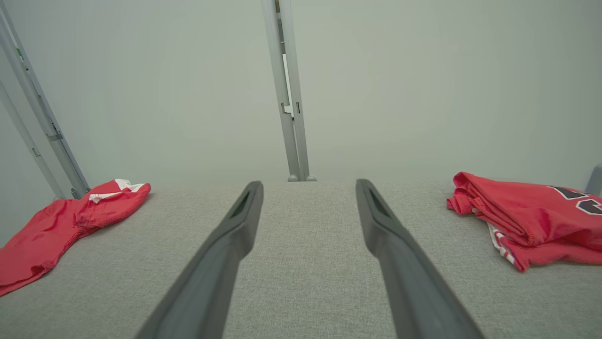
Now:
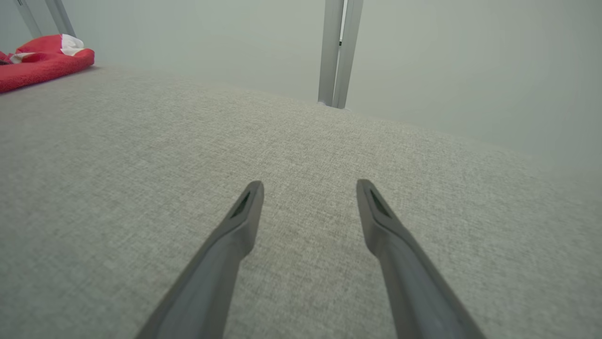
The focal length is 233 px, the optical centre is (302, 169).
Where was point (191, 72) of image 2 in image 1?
[189, 178]
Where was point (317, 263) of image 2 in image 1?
[320, 237]
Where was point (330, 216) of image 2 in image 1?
[320, 225]
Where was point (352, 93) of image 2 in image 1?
[312, 167]
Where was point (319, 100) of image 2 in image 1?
[290, 177]
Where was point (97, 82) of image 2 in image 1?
[170, 202]
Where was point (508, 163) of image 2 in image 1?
[387, 189]
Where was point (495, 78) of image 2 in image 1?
[390, 140]
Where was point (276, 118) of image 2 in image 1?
[283, 196]
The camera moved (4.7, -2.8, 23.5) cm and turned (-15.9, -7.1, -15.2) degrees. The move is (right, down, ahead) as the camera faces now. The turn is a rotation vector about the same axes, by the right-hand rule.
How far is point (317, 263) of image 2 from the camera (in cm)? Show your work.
In image 1: (320, 237)
Lens distortion: small
With the camera's turn undone = (320, 237) rotated by (15.9, 7.1, 15.2) degrees = (338, 178)
Parallax in y = 178 − 263 = -85 px
Pixels from centre = 178 − 169 = 9 px
Depth = (focal length × move down − pixels from centre × move ahead) ÷ parallax = (233 × (-2.8) − 9 × 23.5) ÷ (-85) = (-652.4 − 211.5) ÷ (-85) = -863.9 ÷ (-85) = 10.2 cm
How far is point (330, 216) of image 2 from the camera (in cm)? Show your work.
In image 1: (320, 225)
Lens distortion: small
With the camera's turn undone = (320, 225) rotated by (15.9, 7.1, 15.2) degrees = (342, 167)
Parallax in y = 167 − 216 = -49 px
Pixels from centre = 167 − 169 = -2 px
Depth = (focal length × move down − pixels from centre × move ahead) ÷ parallax = (233 × (-2.8) − (-2) × 23.5) ÷ (-49) = (-652.4 − (-47)) ÷ (-49) = -605.4 ÷ (-49) = 12.4 cm
